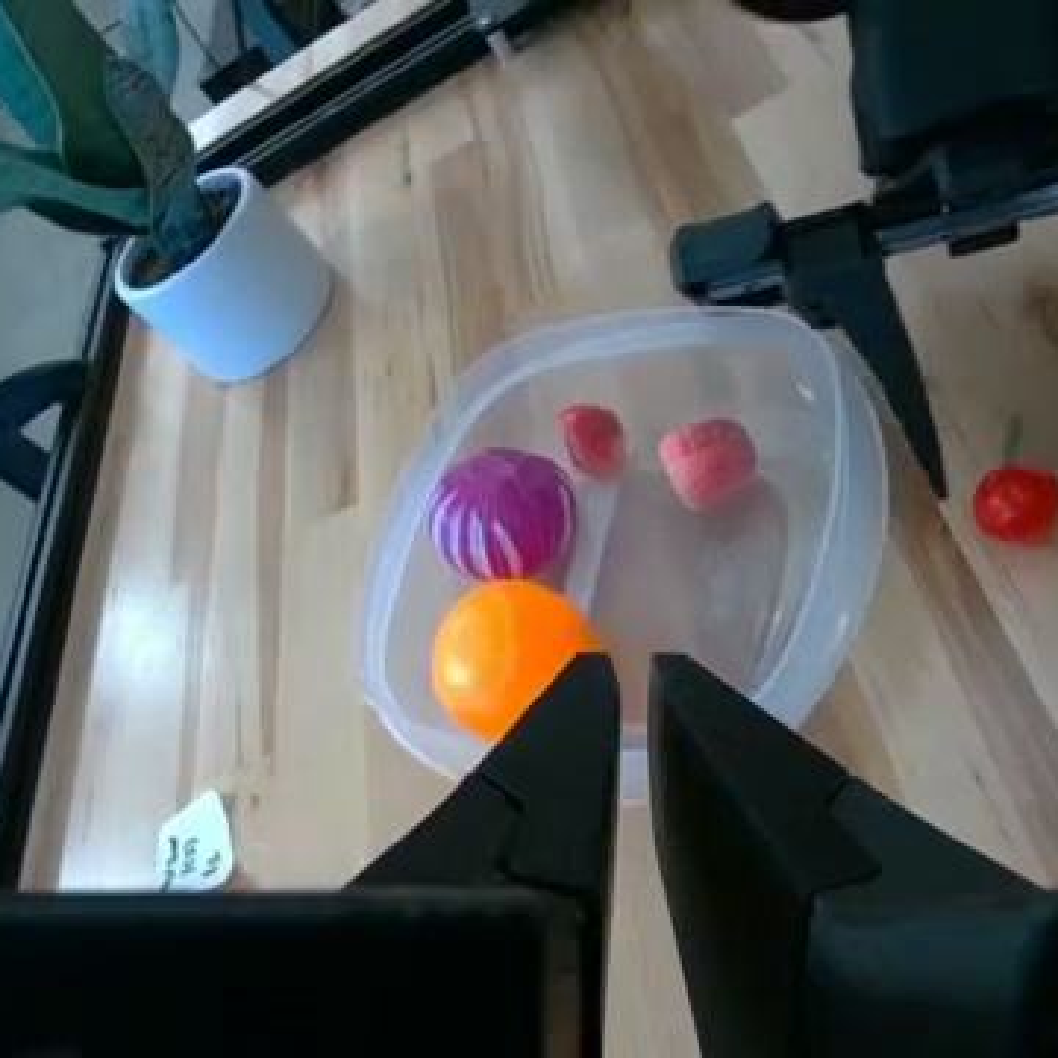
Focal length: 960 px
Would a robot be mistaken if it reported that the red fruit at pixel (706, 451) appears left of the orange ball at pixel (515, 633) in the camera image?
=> yes
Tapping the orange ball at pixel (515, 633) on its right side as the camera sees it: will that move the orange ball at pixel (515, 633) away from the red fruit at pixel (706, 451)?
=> yes
